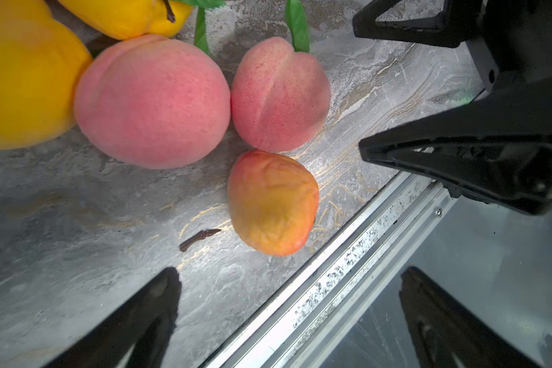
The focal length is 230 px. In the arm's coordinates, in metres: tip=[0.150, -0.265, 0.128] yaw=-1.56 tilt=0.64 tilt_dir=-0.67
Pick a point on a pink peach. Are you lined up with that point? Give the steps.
Pink peach: pixel (280, 93)
Where the gripper would land if it went straight down: (252, 233)
Error right in the picture ≈ 0.014 m
Error up in the picture ≈ 0.085 m
Picture right, in the arm's axes = (cos(yaw), sin(yaw)) = (cos(-1.56), sin(-1.56)) = (0.011, -1.000)
Picture up, in the arm's axes = (-sin(yaw), cos(yaw)) = (1.000, 0.011)
Move = error right × picture right + error up × picture up = 0.014 × (0.011, -1.000) + 0.085 × (1.000, 0.011) = (0.085, -0.013) m
Goal = tip + move = (0.150, -0.265) + (0.085, -0.013) = (0.235, -0.278) m
Distance to move = √(0.085² + (-0.013)²) = 0.086 m
Lined up (within 0.02 m)? 0.086 ≥ 0.02, so no
